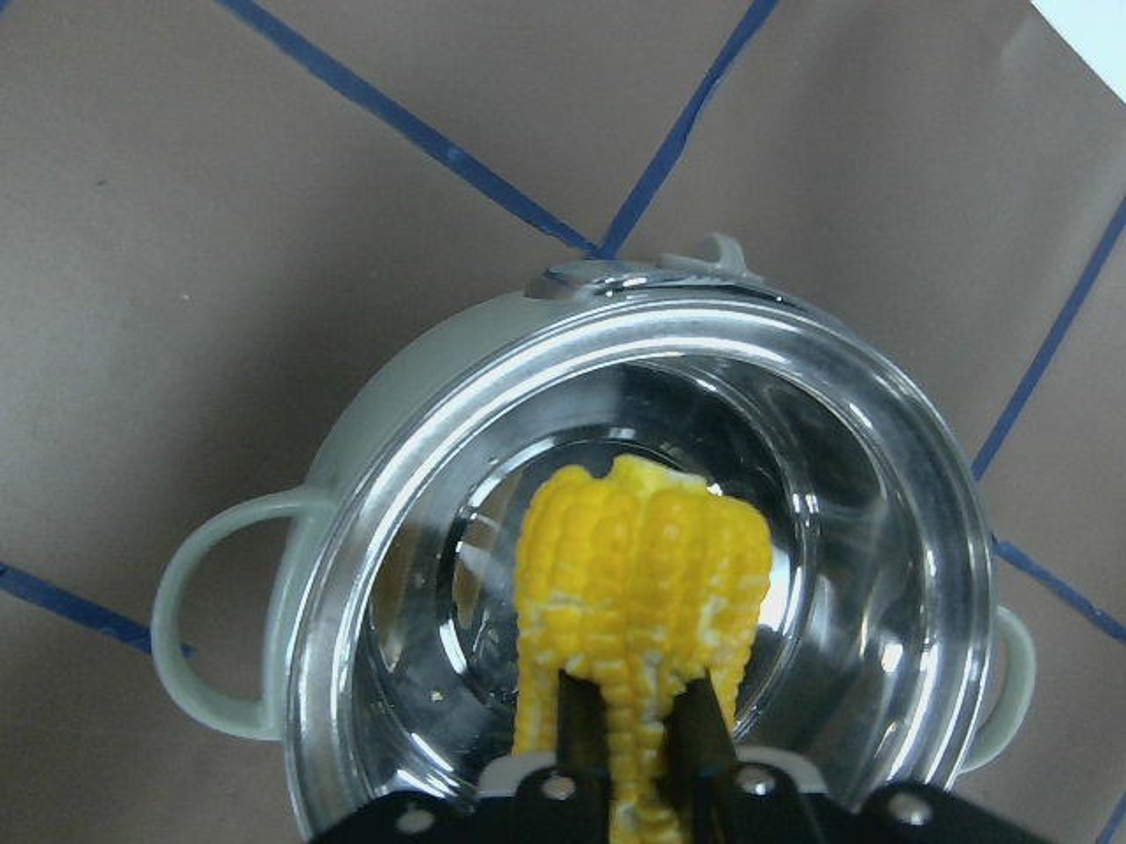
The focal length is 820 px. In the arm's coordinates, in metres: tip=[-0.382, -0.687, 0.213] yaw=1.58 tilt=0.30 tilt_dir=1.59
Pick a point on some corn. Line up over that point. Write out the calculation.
Corn: pixel (643, 570)
Spot straight below the gripper: (473, 526)
Gap right in the picture: about 0.000 m
Gap up in the picture: about 0.032 m, after correcting for the viewing angle (in raw pixels, the point is below the landing spot)
Picture right, in the arm's axes = (cos(yaw), sin(yaw)) = (cos(1.58), sin(1.58)) = (-0.009, 1.000)
Picture up, in the arm's axes = (-sin(yaw), cos(yaw)) = (-1.000, -0.009)
Move = gap right * picture right + gap up * picture up = 0.000 * (-0.009, 1.000) + 0.032 * (-1.000, -0.009) = (-0.032, 0.000) m
Target = tip + move = (-0.382, -0.687) + (-0.032, 0.000) = (-0.414, -0.687) m
Length of the move = sqrt((-0.032)^2 + 0.000^2) = 0.032 m
Lined up already (within 0.02 m)? 0.032 >= 0.02, so no
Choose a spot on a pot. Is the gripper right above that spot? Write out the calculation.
Pot: pixel (892, 633)
Spot straight below the gripper: (473, 526)
Gap right in the picture: about 0.149 m
Gap up in the picture: about -0.042 m
Picture right, in the arm's axes = (cos(yaw), sin(yaw)) = (cos(1.58), sin(1.58)) = (-0.009, 1.000)
Picture up, in the arm's axes = (-sin(yaw), cos(yaw)) = (-1.000, -0.009)
Move = gap right * picture right + gap up * picture up = 0.149 * (-0.009, 1.000) + (-0.042) * (-1.000, -0.009) = (0.041, 0.149) m
Target = tip + move = (-0.382, -0.687) + (0.041, 0.149) = (-0.341, -0.538) m
Length of the move = sqrt(0.041^2 + 0.149^2) = 0.155 m
Lined up (within 0.02 m)? 0.155 >= 0.02, so no
